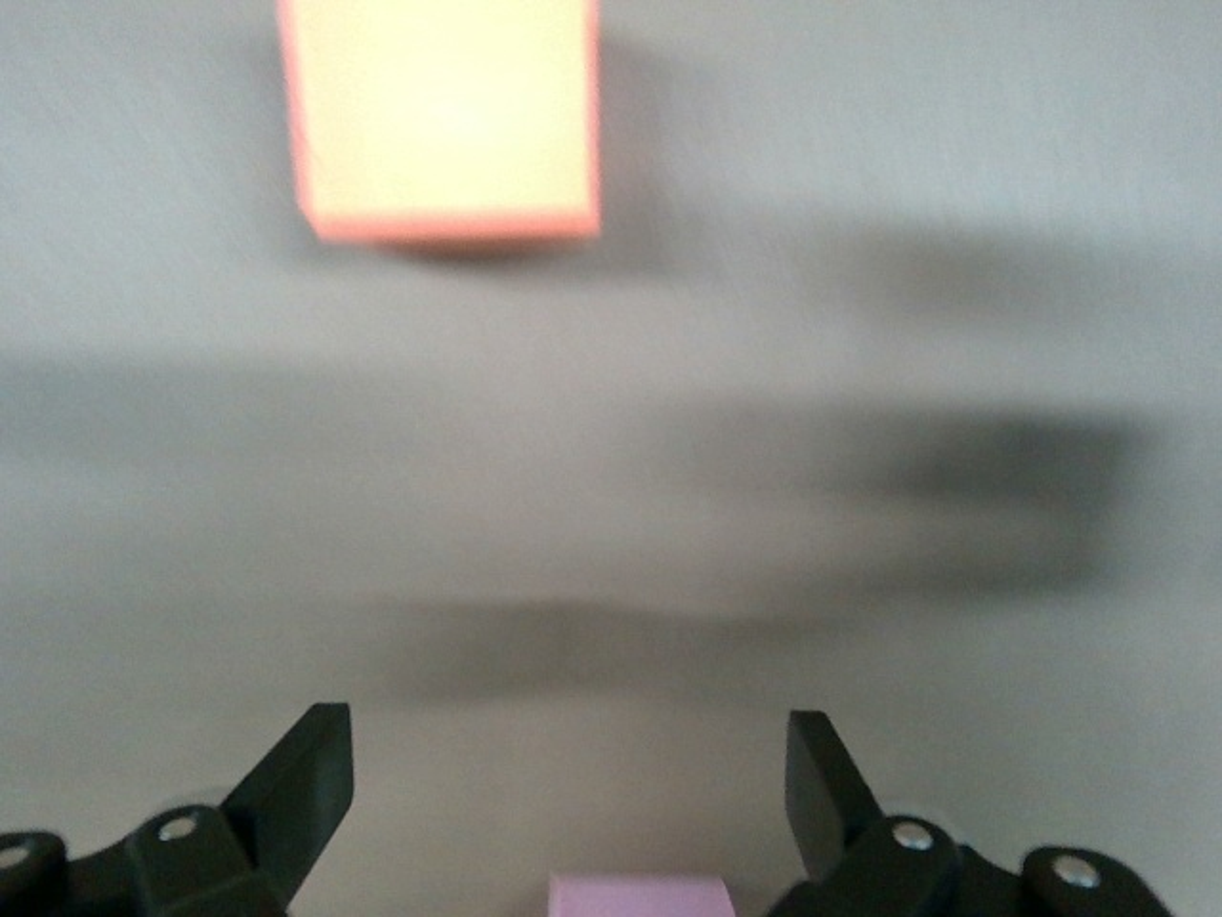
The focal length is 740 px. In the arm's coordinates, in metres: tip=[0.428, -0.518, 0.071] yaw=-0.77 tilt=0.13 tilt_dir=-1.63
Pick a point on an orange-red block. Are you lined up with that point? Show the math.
Orange-red block: pixel (443, 115)
Where the gripper would land: (564, 617)
Offset right in the image ≈ -0.021 m
Offset up in the image ≈ 0.135 m
Image right, in the arm's axes = (cos(yaw), sin(yaw)) = (cos(-0.77), sin(-0.77)) = (0.718, -0.696)
Image up, in the arm's axes = (-sin(yaw), cos(yaw)) = (0.696, 0.718)
Move = offset right × image right + offset up × image up = -0.021 × (0.718, -0.696) + 0.135 × (0.696, 0.718) = (0.079, 0.112) m
New position = tip + move = (0.428, -0.518) + (0.079, 0.112) = (0.507, -0.406) m
Distance to move = √(0.079² + 0.112²) = 0.137 m
Lined up (within 0.02 m)? 0.137 ≥ 0.02, so no
